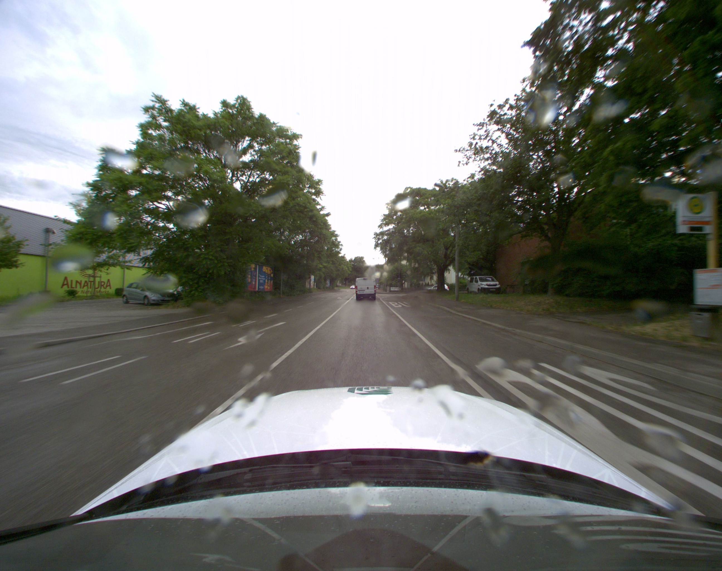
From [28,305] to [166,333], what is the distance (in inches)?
633

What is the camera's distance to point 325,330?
928 centimetres

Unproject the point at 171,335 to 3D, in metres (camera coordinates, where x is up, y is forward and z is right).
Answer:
(-1.60, 8.57, -6.16)

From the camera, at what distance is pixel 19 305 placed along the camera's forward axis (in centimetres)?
1629

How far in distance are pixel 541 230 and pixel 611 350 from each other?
44.8 feet

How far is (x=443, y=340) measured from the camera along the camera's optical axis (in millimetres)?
7440

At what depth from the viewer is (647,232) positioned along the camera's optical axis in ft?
32.9

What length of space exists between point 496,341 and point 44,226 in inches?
1423

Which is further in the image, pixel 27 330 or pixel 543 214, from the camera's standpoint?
pixel 543 214

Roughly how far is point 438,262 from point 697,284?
23.2 meters

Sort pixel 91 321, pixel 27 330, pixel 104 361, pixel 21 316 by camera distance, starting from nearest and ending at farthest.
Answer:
1. pixel 104 361
2. pixel 27 330
3. pixel 91 321
4. pixel 21 316

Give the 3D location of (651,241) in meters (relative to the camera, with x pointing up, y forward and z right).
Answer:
(1.99, 12.92, 13.63)

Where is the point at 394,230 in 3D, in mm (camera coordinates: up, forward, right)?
(5842, 30219, 3205)

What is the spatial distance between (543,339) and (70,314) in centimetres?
1908

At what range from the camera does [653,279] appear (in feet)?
41.2

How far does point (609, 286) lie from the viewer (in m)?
13.6

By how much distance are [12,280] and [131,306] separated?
14397 mm

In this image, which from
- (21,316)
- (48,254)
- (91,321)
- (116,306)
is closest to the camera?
(91,321)

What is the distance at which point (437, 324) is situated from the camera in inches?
410

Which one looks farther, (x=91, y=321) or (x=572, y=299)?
(x=572, y=299)

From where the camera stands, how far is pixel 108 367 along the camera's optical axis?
519 cm

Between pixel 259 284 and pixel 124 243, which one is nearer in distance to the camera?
pixel 124 243

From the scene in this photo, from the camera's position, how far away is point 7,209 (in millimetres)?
21224
